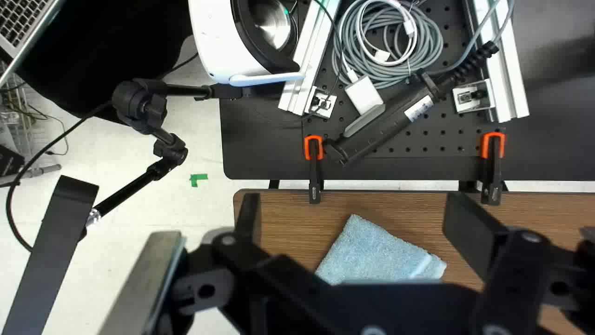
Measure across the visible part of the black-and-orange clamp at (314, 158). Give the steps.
Real span ≈ 11.0 cm
Endpoints: (313, 135), (316, 203)
Apparent span = √((316 - 313)² + (203 - 135)²) = 68 px
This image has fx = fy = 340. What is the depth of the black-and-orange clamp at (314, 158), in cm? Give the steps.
Depth = focal length × real span / apparent span = 340 × 11.0 / 68 = 55.0 cm
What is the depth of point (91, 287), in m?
1.667
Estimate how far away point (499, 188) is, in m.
0.511
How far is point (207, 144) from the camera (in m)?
1.441
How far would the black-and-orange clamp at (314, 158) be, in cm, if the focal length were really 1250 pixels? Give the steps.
Depth = focal length × real span / apparent span = 1250 × 11.0 / 68 = 202.2 cm
